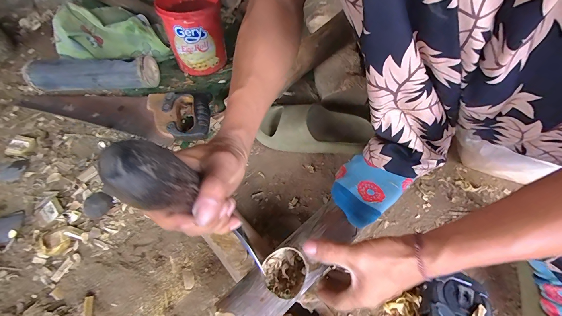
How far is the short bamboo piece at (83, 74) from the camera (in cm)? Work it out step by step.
Opposite edges: (24, 77), (160, 72)
True size ≈ 33.1 cm
Size in the image = √((160 − 24)² + (77 − 72)²) = 136 px
Focal length ≈ 260 px
Depth = focal length × true size ÷ size in the image = 260 × 33.1 ÷ 136 = 63.3 cm
